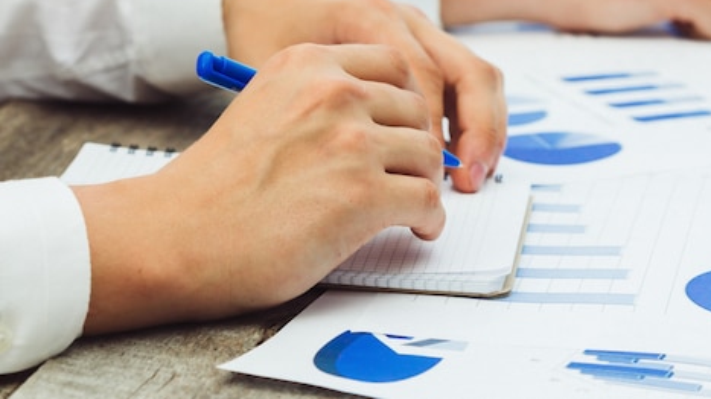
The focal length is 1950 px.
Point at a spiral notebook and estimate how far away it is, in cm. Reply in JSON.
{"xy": [395, 248], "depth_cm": 82.8}
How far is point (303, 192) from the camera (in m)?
0.785
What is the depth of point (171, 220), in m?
0.785
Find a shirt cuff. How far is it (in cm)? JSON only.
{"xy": [189, 6], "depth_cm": 99.4}
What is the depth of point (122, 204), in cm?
79.3
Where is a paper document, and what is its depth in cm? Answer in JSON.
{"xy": [699, 265], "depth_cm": 82.5}
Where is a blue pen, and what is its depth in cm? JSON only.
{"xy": [244, 75], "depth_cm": 84.8}
